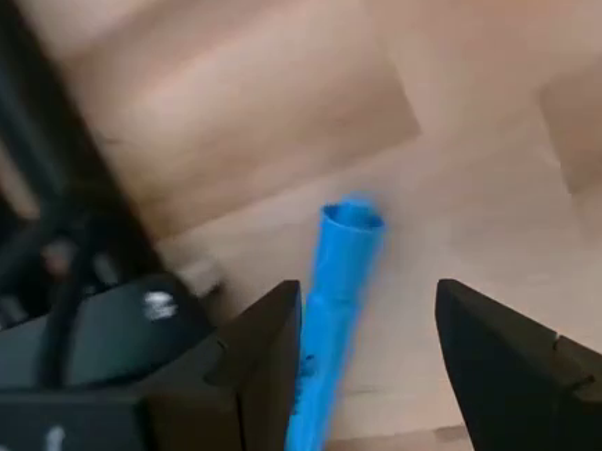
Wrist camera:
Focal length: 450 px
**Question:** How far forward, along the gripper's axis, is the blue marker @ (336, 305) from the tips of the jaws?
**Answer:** 0.016m

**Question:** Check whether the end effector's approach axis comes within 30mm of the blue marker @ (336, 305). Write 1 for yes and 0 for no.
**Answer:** 1

